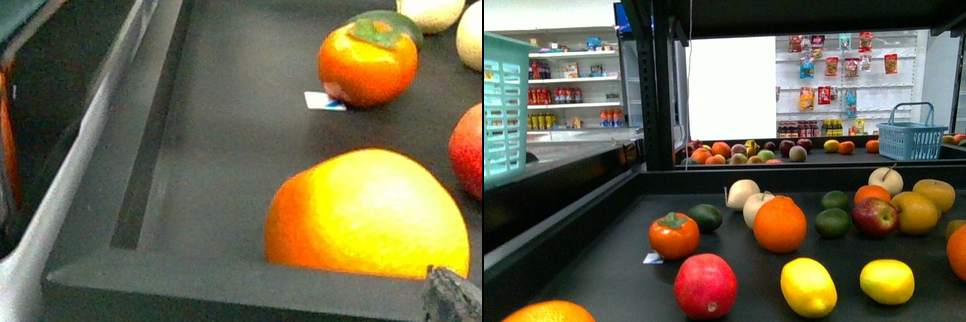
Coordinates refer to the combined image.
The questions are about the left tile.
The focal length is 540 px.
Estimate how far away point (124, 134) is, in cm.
28.7
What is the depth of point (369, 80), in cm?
45.1
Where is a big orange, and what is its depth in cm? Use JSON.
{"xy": [369, 217], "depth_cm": 21.8}
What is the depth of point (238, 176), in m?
0.384
